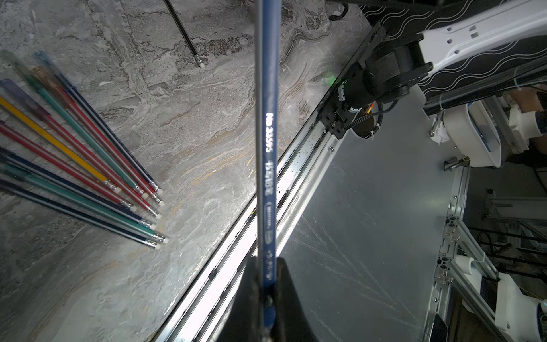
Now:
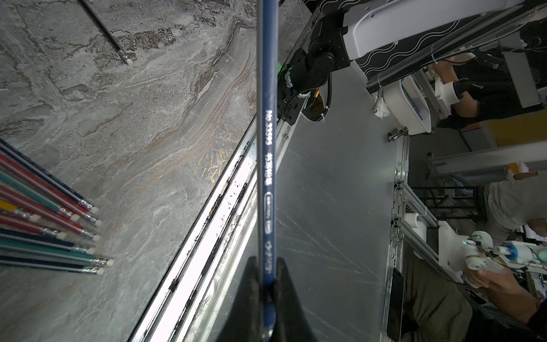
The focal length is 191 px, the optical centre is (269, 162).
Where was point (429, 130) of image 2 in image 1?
[498, 164]
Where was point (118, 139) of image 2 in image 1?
[185, 133]
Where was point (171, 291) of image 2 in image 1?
[209, 279]
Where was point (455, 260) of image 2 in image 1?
[519, 326]
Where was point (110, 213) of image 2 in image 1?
[171, 196]
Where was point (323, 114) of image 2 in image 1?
[373, 132]
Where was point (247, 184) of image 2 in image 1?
[289, 191]
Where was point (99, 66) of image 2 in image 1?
[179, 68]
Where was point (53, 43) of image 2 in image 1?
[148, 46]
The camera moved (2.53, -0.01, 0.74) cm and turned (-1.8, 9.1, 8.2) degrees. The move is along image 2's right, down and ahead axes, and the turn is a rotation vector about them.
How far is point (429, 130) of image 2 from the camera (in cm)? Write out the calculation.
Match in image 1: (498, 164)
Lens distortion: small
With the camera's turn undone = (498, 164) rotated by (1.8, -9.1, -8.2) degrees = (434, 132)
Shift in x = 434 - 429 = 5 px, too small to triangulate
Estimated depth ≈ 70.7 cm
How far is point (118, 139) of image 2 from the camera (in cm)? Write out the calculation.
Match in image 1: (185, 133)
Lens distortion: small
With the camera's turn undone = (185, 133) rotated by (1.8, -9.1, -8.2) degrees = (141, 140)
Shift in x = 141 - 118 = 23 px
Pixels from centre = 141 - 269 = -128 px
Depth = (focal length * move right - pixels from centre * move ahead) / shift = (191 * 2.53 - (-128) * 0.74) / 23 = (483.23 - (-94.72)) / 23 = 577.95 / 23 = 25.1 cm
